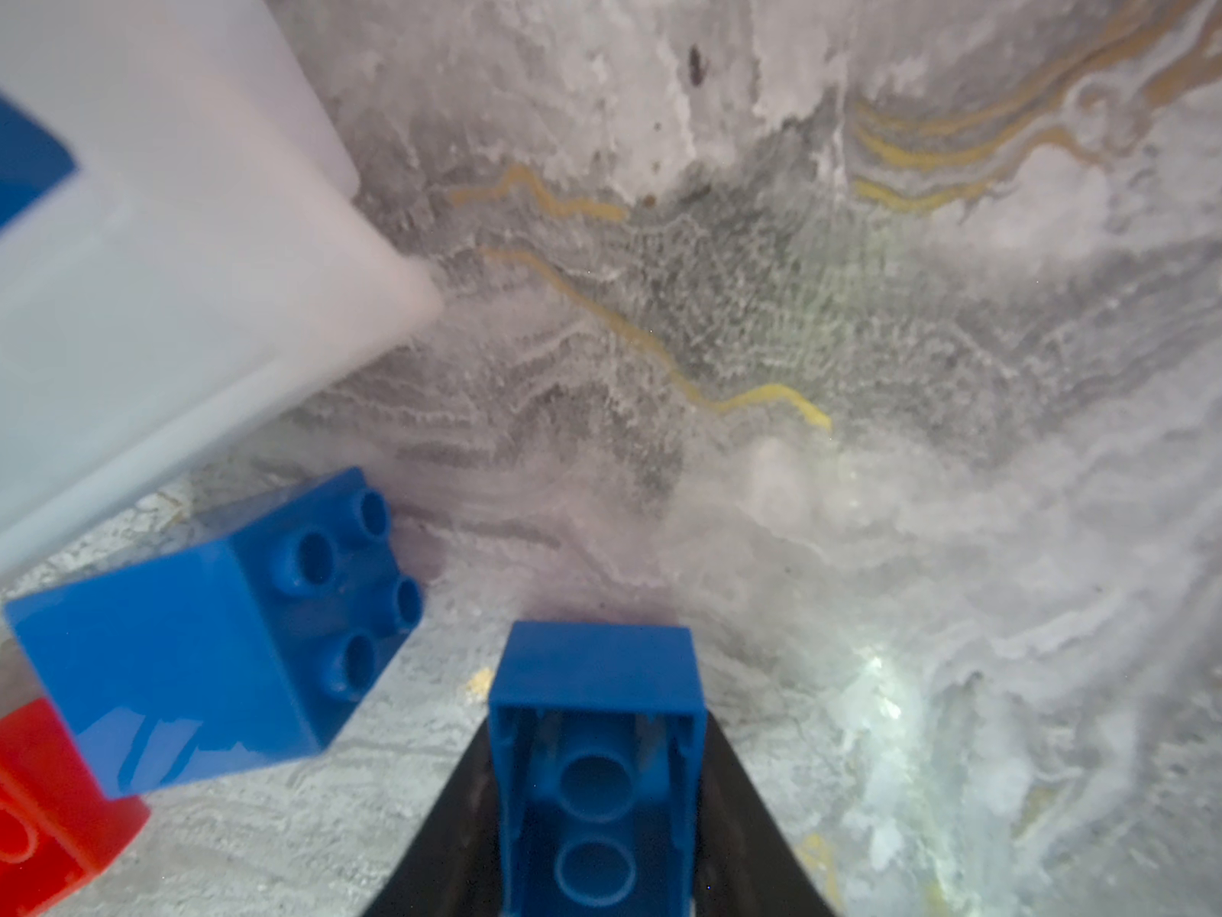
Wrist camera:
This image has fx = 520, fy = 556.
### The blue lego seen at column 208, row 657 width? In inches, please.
My estimate is 1.2 in.

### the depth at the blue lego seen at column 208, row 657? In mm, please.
It's 69 mm away.

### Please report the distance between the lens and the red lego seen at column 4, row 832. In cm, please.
About 9.8 cm from the camera.

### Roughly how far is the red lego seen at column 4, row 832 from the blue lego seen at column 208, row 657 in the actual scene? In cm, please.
About 7.9 cm, straight-line.

